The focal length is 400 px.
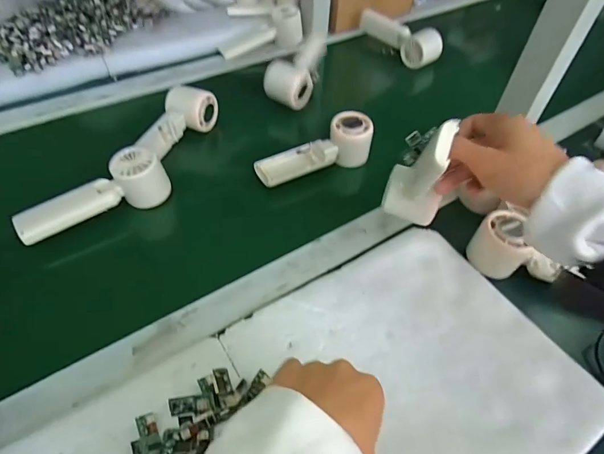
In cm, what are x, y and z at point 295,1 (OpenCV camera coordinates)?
(-1.2, -41.7, 74.6)

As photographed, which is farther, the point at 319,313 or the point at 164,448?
the point at 319,313

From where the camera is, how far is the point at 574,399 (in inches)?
14.23

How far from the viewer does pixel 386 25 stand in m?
0.746

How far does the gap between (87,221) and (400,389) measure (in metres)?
0.381

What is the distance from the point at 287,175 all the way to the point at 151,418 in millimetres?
308

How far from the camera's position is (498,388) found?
0.361 meters

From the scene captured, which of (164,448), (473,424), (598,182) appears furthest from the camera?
(473,424)

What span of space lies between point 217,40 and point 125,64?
16.8 centimetres

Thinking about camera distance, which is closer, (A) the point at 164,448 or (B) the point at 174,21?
(A) the point at 164,448

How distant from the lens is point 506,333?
1.293 feet

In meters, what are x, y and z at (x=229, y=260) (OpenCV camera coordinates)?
(-0.113, 0.052, 0.627)

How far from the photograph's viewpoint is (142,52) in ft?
2.226

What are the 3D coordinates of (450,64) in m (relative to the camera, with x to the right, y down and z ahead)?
(0.402, -0.439, 1.088)

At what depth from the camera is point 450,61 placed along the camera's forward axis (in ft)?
3.544

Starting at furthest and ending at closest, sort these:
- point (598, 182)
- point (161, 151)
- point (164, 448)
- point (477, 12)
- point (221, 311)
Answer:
1. point (477, 12)
2. point (161, 151)
3. point (221, 311)
4. point (164, 448)
5. point (598, 182)

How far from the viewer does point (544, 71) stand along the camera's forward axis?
1.466 feet

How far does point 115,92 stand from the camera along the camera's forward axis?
633mm

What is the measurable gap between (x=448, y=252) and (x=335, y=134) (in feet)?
0.685

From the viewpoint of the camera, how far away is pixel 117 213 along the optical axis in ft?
1.601

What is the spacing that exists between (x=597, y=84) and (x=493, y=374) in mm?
1131

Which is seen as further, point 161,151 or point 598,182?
point 161,151

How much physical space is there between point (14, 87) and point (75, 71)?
0.288 ft
